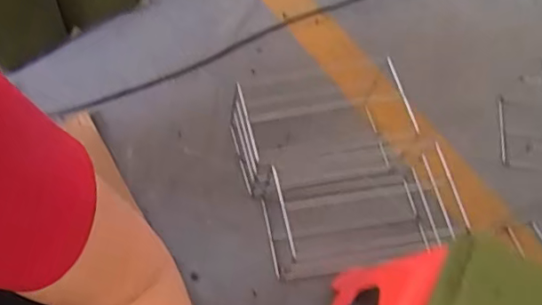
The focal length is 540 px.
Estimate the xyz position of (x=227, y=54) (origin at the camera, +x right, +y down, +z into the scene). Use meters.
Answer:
(-0.084, -0.184, 1.008)

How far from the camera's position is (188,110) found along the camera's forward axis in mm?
917

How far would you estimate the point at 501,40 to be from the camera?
94.8 cm

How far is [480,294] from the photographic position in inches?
19.48

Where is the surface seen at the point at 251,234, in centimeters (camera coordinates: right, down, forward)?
(-3.2, 12.8, 84.8)

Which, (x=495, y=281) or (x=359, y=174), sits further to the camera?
(x=359, y=174)

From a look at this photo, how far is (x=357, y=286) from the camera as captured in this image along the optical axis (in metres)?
0.71

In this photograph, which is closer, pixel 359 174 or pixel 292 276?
pixel 292 276

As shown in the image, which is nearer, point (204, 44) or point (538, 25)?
point (538, 25)

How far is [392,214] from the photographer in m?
0.90

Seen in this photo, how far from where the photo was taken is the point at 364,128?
931 millimetres

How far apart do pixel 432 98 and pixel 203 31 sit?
44.9 centimetres

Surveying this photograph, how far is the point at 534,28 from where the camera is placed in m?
0.93

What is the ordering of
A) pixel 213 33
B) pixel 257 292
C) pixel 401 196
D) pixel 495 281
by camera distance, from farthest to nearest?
pixel 213 33, pixel 401 196, pixel 257 292, pixel 495 281

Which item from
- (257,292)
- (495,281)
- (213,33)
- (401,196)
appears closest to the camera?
(495,281)

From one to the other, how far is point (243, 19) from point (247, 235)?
43.9 cm

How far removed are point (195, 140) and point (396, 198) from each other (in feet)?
1.13

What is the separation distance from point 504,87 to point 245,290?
57.3cm

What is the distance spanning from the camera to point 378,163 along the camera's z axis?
3.007 ft

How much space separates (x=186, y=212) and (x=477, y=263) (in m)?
0.47

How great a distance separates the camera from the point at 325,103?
0.88 meters

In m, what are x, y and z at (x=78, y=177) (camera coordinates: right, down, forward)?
(-0.105, 0.014, 0.286)

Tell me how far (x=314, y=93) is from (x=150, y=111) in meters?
0.28
